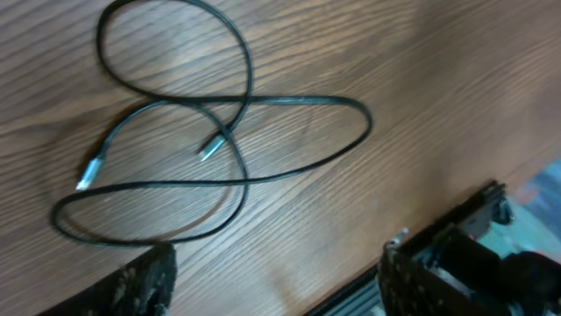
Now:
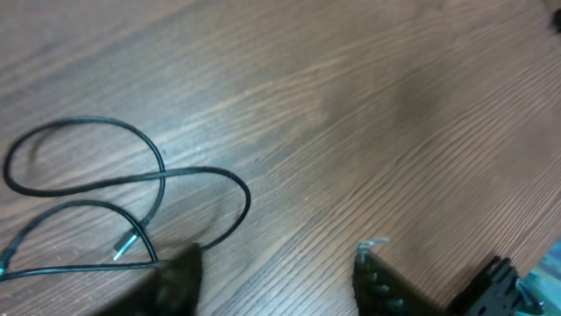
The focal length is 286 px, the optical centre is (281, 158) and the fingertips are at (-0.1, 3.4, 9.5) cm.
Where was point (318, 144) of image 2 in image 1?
[399, 62]
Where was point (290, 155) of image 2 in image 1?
[372, 71]
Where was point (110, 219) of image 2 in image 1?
[198, 121]
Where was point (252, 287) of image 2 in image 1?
[312, 191]
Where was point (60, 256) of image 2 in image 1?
[150, 153]
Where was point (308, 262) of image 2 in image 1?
[359, 174]
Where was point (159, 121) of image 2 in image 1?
[251, 11]
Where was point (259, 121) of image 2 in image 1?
[351, 28]
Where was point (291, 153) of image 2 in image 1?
[373, 68]
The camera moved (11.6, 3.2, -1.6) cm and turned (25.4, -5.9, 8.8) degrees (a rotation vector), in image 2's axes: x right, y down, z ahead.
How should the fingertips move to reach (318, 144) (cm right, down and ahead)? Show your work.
Match in image 1: (399, 62)
Lens distortion: small
Without the rotation = (399, 62) rotated by (-25.4, 5.9, -8.8) degrees = (420, 172)
Disparity in x = 420 - 318 = 102 px
Pixels from centre = 420 - 281 = 139 px
Depth = (focal length * move right - pixels from centre * move ahead) / disparity = (286 * 11.6 - 139 * (-1.6)) / 102 = (3317.6 - (-222.4)) / 102 = 3540 / 102 = 34.7 cm
Right of the camera = (x - centre x) * depth / focal length = (318 - 281) * 34.7 / 286 = 4.5 cm
Down from the camera = (y - centre y) * depth / focal length = (144 - 158) * 34.7 / 286 = -1.7 cm
Offset = (right, down, depth) - fingertips = (4.5, -1.7, 34.7) - (-0.1, 3.4, 9.5) = (4.6, -5.1, 25.2) cm
Between the fingers? no
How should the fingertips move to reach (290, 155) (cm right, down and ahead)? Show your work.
Match in image 1: (372, 71)
Lens distortion: small
Without the rotation = (372, 71) rotated by (-25.4, 5.9, -8.8) degrees = (396, 184)
Disparity in x = 396 - 290 = 106 px
Pixels from centre = 396 - 281 = 115 px
Depth = (focal length * move right - pixels from centre * move ahead) / disparity = (286 * 11.6 - 115 * (-1.6)) / 106 = (3317.6 - (-184)) / 106 = 3501.6 / 106 = 33.0 cm
Right of the camera = (x - centre x) * depth / focal length = (290 - 281) * 33.0 / 286 = 1.0 cm
Down from the camera = (y - centre y) * depth / focal length = (155 - 158) * 33.0 / 286 = -0.3 cm
Offset = (right, down, depth) - fingertips = (1.0, -0.3, 33.0) - (-0.1, 3.4, 9.5) = (1.1, -3.7, 23.5) cm
Between the fingers? no
